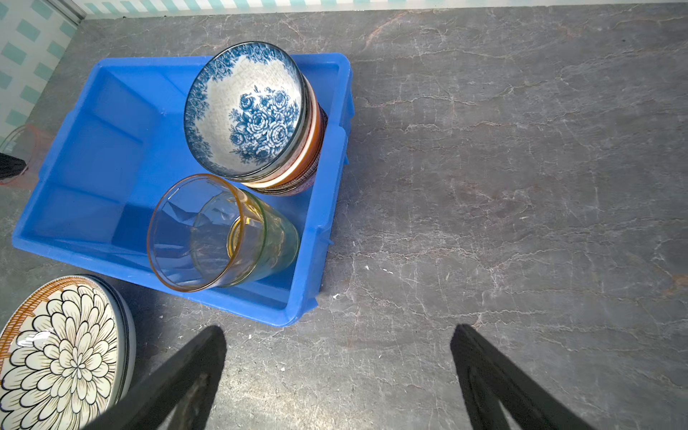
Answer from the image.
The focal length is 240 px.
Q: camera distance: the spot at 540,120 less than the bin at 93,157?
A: Yes
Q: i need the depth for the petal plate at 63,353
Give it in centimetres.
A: From the lens, the petal plate at 63,353 is about 32 centimetres away.
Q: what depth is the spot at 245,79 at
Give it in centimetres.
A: From the viewpoint of this photo, the spot at 245,79 is 24 centimetres away.
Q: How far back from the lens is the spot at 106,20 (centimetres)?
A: The spot at 106,20 appears at a camera distance of 54 centimetres.
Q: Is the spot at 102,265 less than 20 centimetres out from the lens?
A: No
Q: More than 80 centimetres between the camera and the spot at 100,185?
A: No
